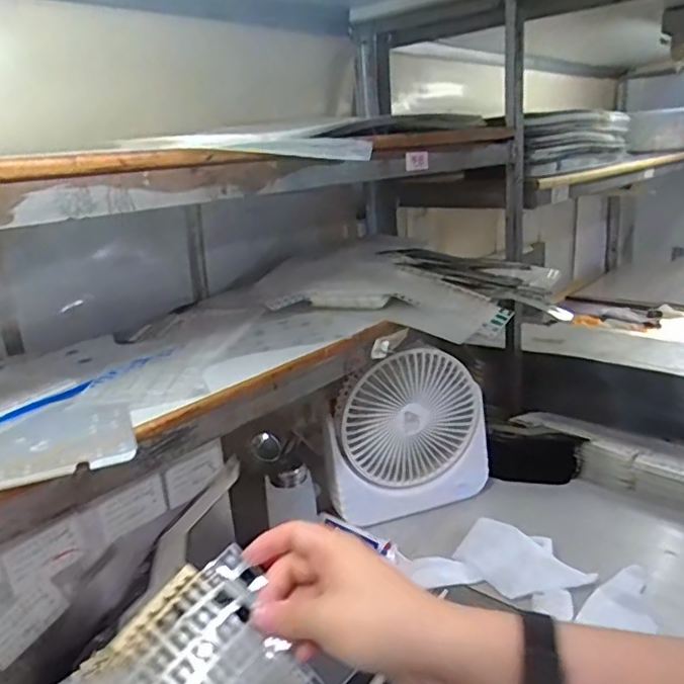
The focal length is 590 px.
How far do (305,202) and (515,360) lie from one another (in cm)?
40.0

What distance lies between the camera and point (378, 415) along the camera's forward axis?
66.9 cm

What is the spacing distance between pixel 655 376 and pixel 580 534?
0.250m

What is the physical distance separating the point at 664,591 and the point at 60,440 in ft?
1.790

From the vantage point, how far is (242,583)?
1.302 ft

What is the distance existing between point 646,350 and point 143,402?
742 millimetres

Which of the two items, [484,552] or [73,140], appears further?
[73,140]

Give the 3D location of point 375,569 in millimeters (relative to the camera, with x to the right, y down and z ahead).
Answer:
(21, 140, 364)

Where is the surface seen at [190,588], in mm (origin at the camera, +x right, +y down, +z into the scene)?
(-100, 163, 391)

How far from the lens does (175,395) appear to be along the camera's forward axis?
0.441 m

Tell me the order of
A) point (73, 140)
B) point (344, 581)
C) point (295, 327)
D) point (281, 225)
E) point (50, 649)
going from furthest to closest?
point (281, 225), point (73, 140), point (295, 327), point (50, 649), point (344, 581)

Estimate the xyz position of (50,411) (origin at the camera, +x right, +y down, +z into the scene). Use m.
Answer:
(-0.206, 0.049, 0.418)

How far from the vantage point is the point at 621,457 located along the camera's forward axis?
0.735 m

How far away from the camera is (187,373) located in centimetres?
48.0

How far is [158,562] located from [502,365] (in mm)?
638

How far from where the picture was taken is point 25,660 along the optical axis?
461mm

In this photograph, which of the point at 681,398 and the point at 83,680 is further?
the point at 681,398

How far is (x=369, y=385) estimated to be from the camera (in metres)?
0.648

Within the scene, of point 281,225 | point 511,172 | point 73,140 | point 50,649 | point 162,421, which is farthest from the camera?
point 281,225

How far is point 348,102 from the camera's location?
0.896m

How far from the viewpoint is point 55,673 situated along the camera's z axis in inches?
18.59

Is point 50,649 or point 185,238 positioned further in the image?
point 185,238

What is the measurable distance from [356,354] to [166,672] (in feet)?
1.020
